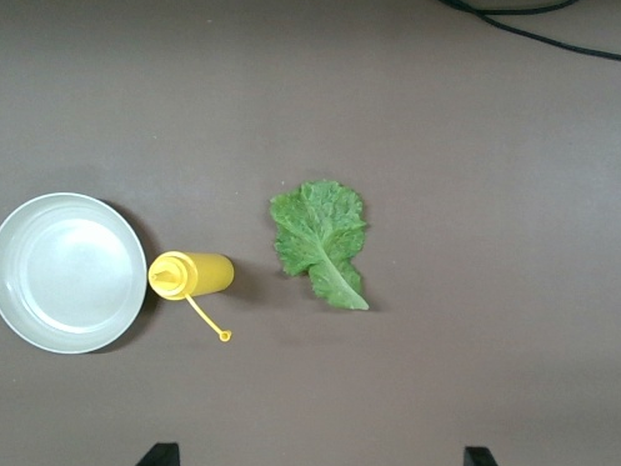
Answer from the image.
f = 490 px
Query: Filling the blank in 'the yellow squeeze bottle at (181,274) is to the ___ of the lettuce leaf', which word makes it false, right or left?
Result: Right.
Query: Turn this photo upside down. Is the yellow squeeze bottle at (181,274) then to the left or right of the gripper?
Result: Right.
